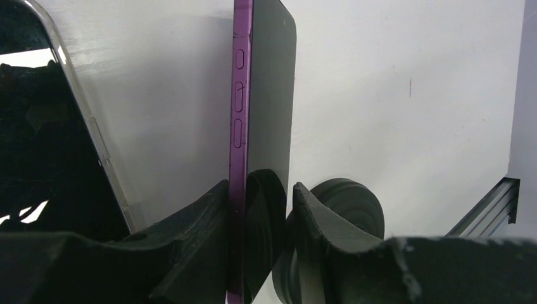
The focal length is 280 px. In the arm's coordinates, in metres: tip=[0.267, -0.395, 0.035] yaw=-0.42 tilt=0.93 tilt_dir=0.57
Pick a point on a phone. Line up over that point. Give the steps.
Phone: pixel (263, 22)
Going straight down, the gripper lands at: (263, 185)
Gap right in the image: about -0.014 m
Gap up in the image: about 0.076 m
Image right, in the arm's axes = (cos(yaw), sin(yaw)) = (cos(-0.42), sin(-0.42)) = (0.913, -0.408)
Image up, in the arm's axes = (-sin(yaw), cos(yaw)) = (0.408, 0.913)
Move = gap right * image right + gap up * image up = -0.014 * (0.913, -0.408) + 0.076 * (0.408, 0.913) = (0.018, 0.075) m
New position = tip + move = (0.267, -0.395) + (0.018, 0.075) = (0.285, -0.320) m
Distance to move = sqrt(0.018^2 + 0.075^2) = 0.077 m
Lined up to begin with (within 0.02 m)? 0.077 >= 0.02, so no
